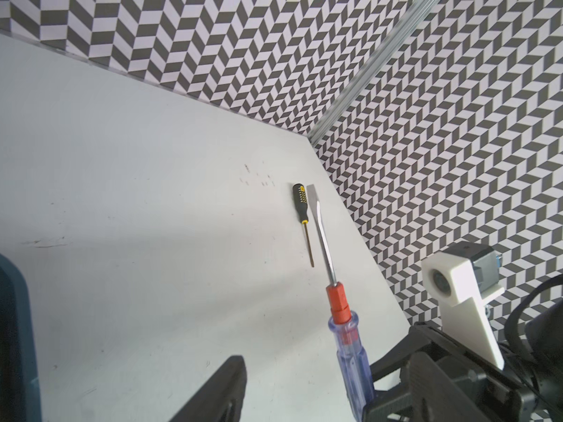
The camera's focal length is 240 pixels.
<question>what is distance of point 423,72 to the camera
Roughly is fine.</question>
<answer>609 mm</answer>
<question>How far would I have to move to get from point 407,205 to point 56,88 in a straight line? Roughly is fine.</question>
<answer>730 mm</answer>
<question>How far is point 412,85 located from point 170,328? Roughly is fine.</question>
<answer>753 mm</answer>
